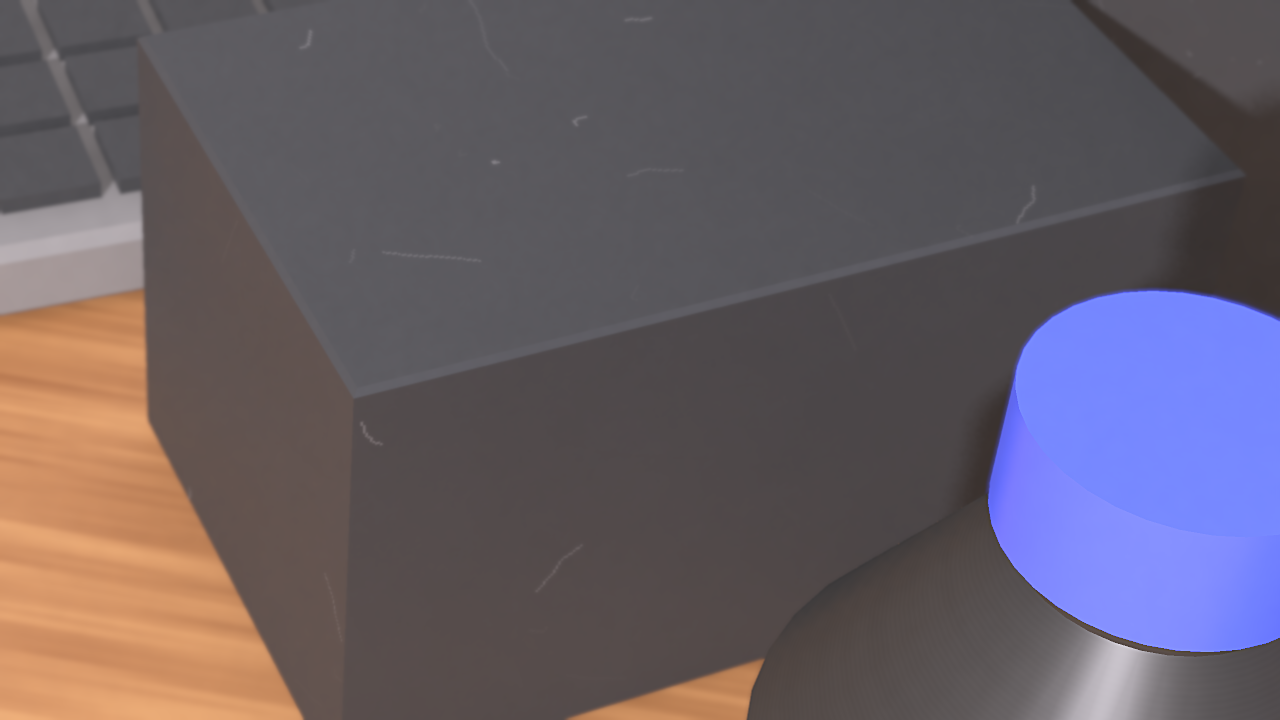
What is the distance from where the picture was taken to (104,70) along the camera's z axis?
476 mm

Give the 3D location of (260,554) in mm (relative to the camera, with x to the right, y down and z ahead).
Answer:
(-52, 27, 394)

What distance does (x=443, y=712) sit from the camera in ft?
1.26

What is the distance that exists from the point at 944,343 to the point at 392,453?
0.08 meters

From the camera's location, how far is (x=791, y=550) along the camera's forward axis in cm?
39.7

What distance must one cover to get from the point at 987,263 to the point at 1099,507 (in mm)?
154

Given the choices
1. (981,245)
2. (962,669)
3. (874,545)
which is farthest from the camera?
(874,545)

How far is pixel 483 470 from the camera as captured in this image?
35.7cm

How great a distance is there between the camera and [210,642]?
0.40m

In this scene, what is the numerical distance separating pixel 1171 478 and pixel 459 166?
16.5cm

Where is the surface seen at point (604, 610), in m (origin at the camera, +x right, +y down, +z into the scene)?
(-0.005, 0.034, 0.386)

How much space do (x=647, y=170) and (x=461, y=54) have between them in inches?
1.37

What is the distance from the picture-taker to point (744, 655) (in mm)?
407

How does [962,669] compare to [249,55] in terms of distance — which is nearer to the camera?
[962,669]

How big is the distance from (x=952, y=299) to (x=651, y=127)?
0.153ft

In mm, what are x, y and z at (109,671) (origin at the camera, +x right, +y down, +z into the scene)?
(-74, 43, 398)

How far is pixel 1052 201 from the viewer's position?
0.38 metres

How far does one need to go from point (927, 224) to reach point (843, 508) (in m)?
0.04

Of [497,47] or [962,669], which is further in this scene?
[497,47]

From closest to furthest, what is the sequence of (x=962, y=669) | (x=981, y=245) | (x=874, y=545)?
(x=962, y=669) < (x=981, y=245) < (x=874, y=545)

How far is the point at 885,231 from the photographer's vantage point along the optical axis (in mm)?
372

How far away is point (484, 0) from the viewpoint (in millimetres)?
403
